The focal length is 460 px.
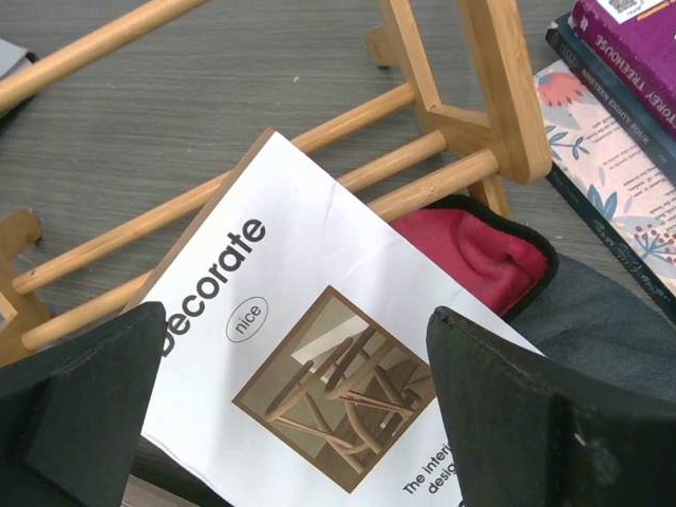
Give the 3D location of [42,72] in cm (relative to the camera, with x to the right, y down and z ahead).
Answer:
(-18.9, -11.6, 27.7)

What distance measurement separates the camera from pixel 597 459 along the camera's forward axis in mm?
67

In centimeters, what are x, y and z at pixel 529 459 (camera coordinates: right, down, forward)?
(3.5, 3.8, 8.6)

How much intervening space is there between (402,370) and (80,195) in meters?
0.333

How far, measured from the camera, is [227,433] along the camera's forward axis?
0.718 ft

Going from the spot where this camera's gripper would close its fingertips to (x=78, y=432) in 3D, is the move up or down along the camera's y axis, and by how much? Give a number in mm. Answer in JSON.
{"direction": "down", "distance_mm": 17}

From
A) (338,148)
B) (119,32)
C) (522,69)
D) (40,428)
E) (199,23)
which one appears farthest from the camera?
(199,23)

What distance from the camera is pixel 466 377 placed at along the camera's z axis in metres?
0.116

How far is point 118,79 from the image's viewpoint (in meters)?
0.432

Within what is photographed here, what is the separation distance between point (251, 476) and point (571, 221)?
265 millimetres

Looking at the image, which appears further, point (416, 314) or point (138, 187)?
point (138, 187)

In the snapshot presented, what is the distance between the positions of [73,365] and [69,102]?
44.2 cm

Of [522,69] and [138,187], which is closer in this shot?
[522,69]

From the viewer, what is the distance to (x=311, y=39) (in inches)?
16.22

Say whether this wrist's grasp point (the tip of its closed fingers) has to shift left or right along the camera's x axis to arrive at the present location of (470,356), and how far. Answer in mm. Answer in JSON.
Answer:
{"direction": "right", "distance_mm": 47}

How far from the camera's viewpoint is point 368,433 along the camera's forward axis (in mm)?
225

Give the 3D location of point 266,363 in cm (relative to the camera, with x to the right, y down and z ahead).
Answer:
(-3.5, 5.3, 21.8)

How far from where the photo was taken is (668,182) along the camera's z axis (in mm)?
301

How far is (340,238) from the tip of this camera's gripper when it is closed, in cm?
7.2

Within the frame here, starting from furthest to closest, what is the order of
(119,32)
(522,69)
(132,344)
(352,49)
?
(352,49) > (119,32) > (522,69) > (132,344)

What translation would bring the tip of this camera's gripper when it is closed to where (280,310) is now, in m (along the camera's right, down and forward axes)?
(-0.013, 0.007, 0.067)

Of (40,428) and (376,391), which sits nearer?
(40,428)

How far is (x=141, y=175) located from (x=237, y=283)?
9.30 inches

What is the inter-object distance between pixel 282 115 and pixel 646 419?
14.55 inches

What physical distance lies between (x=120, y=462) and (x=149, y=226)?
245 millimetres

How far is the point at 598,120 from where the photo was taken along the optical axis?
32.2 cm

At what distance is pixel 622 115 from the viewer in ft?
1.021
